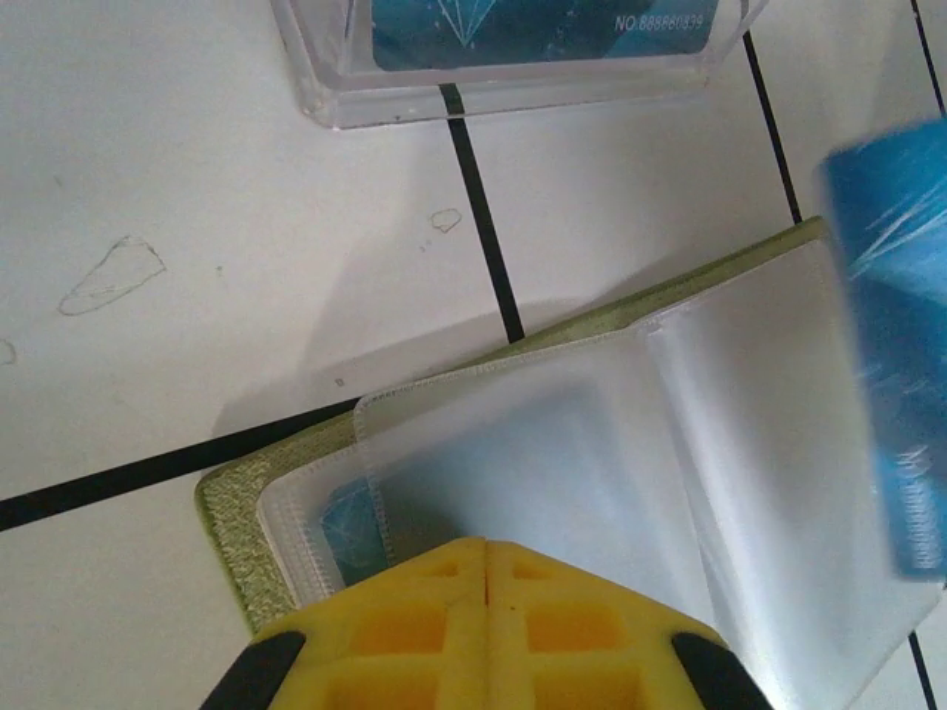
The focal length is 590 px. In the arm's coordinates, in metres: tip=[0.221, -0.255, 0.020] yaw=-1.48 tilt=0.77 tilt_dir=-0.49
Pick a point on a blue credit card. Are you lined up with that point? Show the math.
Blue credit card: at (416, 33)
Where the gripper would land if it went straight down: (446, 559)
Error right in the image ≈ -0.013 m
Error up in the image ≈ 0.090 m
Image right, in the arm's axes = (cos(yaw), sin(yaw)) = (cos(-1.48), sin(-1.48)) = (0.091, -0.996)
Image up, in the arm's axes = (-sin(yaw), cos(yaw)) = (0.996, 0.091)
Move = error right × image right + error up × image up = -0.013 × (0.091, -0.996) + 0.090 × (0.996, 0.091) = (0.088, 0.021) m
Goal = tip + move = (0.221, -0.255) + (0.088, 0.021) = (0.309, -0.234) m
Length of the move = √(0.088² + 0.021²) = 0.090 m
Lined up (within 0.02 m)? 0.090 ≥ 0.02, so no
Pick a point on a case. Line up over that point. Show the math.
Case: at (373, 62)
Where the gripper would land if it went straight down: (446, 559)
Error right in the image ≈ -0.019 m
Error up in the image ≈ 0.085 m
Image right, in the arm's axes = (cos(yaw), sin(yaw)) = (cos(-1.48), sin(-1.48)) = (0.091, -0.996)
Image up, in the arm's axes = (-sin(yaw), cos(yaw)) = (0.996, 0.091)
Move = error right × image right + error up × image up = -0.019 × (0.091, -0.996) + 0.085 × (0.996, 0.091) = (0.083, 0.027) m
Goal = tip + move = (0.221, -0.255) + (0.083, 0.027) = (0.304, -0.228) m
Length of the move = √(0.083² + 0.027²) = 0.087 m
Lined up before moving (within 0.02 m)? 0.087 ≥ 0.02, so no
